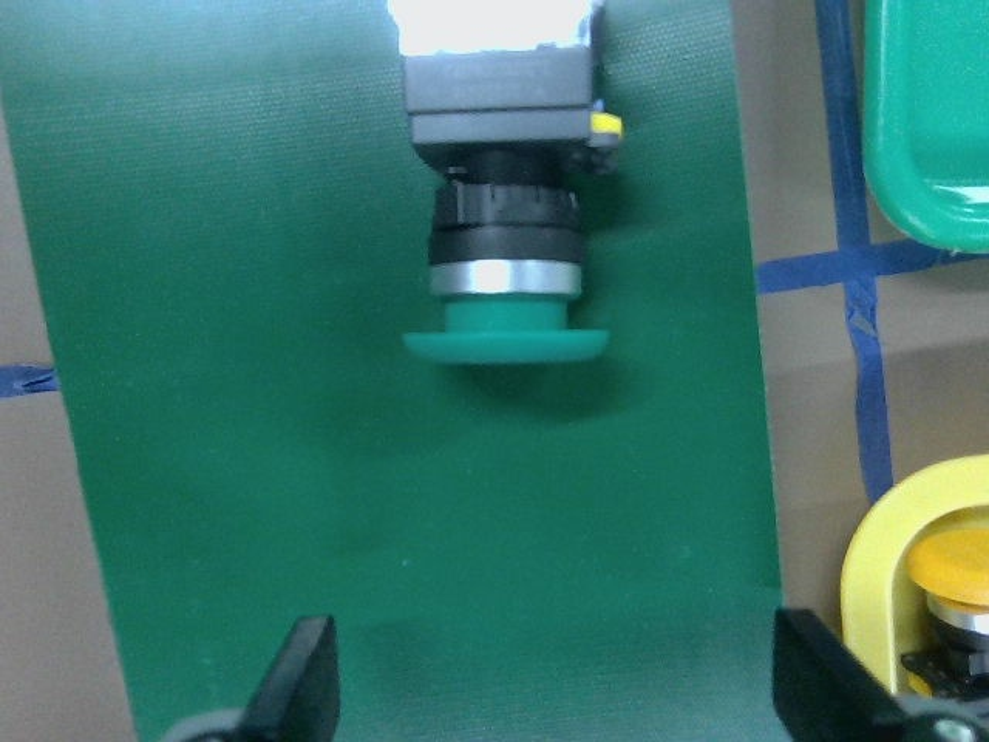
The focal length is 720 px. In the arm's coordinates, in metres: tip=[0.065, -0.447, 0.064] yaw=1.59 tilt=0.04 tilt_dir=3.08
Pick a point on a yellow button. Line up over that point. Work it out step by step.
Yellow button: pixel (949, 563)
Where the gripper would land: (550, 629)
Error right in the picture ≈ 0.119 m
Error up in the picture ≈ -0.004 m
Picture right, in the arm's axes = (cos(yaw), sin(yaw)) = (cos(1.59), sin(1.59)) = (-0.019, 1.000)
Picture up, in the arm's axes = (-sin(yaw), cos(yaw)) = (-1.000, -0.019)
Move = error right * picture right + error up * picture up = 0.119 * (-0.019, 1.000) + (-0.004) * (-1.000, -0.019) = (0.002, 0.119) m
Goal = tip + move = (0.065, -0.447) + (0.002, 0.119) = (0.067, -0.328) m
Distance to move = sqrt(0.002^2 + 0.119^2) = 0.119 m
Lined up before moving (within 0.02 m)? 0.119 >= 0.02, so no
